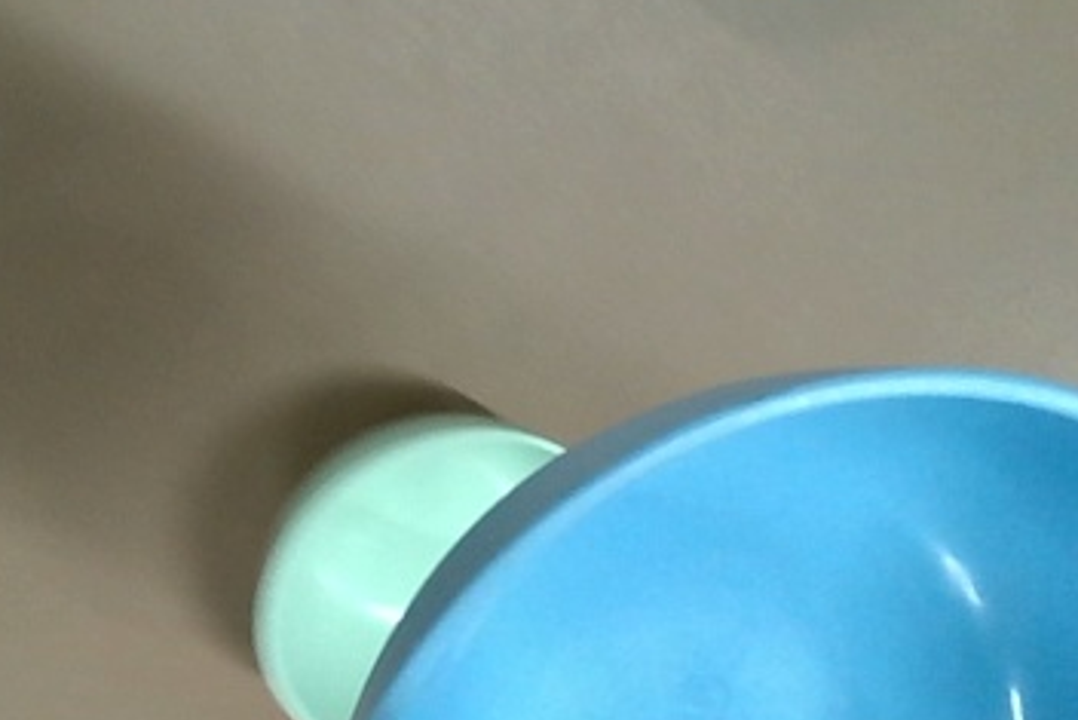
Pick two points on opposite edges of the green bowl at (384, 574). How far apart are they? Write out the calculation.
Real size ≈ 11.7 cm
Edge pixels: (269, 687), (473, 414)
Apparent size = √((473 − 269)² + (687 − 414)²) = 341 px
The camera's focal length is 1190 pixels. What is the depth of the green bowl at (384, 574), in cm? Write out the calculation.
Distance = focal length × real size / apparent size = 1190 × 11.7 / 341 = 40.8 cm
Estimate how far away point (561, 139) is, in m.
0.407
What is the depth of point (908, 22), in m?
0.424
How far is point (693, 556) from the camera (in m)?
0.176
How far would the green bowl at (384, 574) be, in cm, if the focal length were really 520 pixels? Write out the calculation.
Distance = focal length × real size / apparent size = 520 × 11.7 / 341 = 17.8 cm
